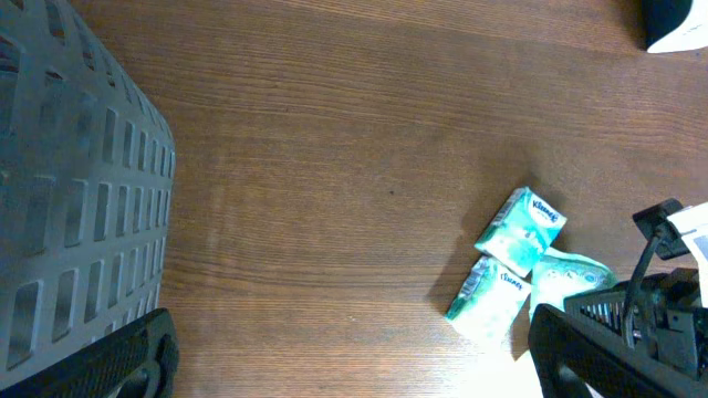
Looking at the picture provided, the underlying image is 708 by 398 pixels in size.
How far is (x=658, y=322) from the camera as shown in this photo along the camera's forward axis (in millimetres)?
271

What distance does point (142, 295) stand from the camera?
0.827 feet

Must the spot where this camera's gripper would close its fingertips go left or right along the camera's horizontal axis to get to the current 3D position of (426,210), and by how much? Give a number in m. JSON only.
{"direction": "right", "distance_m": 0.072}

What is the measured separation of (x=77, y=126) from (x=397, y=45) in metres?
0.30

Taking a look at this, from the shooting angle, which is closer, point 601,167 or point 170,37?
point 170,37

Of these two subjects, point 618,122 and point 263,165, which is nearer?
point 263,165

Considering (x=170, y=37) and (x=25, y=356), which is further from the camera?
(x=170, y=37)

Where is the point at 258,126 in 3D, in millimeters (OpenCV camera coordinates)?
(-92, -70, 340)

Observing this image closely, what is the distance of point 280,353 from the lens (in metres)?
0.34

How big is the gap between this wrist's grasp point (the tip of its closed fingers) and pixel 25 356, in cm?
11.4

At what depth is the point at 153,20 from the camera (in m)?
0.33

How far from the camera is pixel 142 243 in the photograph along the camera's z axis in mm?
237

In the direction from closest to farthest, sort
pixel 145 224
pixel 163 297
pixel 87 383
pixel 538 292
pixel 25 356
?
pixel 87 383
pixel 25 356
pixel 145 224
pixel 163 297
pixel 538 292

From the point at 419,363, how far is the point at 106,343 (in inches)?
13.19

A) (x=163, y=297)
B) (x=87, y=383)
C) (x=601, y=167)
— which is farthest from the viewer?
(x=601, y=167)

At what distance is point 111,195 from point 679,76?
0.56 m

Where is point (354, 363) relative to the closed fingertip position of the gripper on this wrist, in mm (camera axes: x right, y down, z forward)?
(0, 125, 253)

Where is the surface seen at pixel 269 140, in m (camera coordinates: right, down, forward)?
(-0.082, -0.056, 0.341)

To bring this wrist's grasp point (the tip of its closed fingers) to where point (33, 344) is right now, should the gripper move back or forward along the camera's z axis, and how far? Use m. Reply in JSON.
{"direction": "forward", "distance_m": 0.028}

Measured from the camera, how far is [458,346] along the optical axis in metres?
0.36

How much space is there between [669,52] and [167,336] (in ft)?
1.83

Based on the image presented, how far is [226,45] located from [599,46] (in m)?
0.40

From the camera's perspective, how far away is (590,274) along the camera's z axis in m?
0.34

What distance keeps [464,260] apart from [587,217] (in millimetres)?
151

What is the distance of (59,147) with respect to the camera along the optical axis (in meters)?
0.13

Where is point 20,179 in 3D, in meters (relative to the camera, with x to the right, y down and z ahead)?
(-0.104, -0.006, 0.110)

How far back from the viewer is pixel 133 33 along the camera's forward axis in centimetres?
32.6
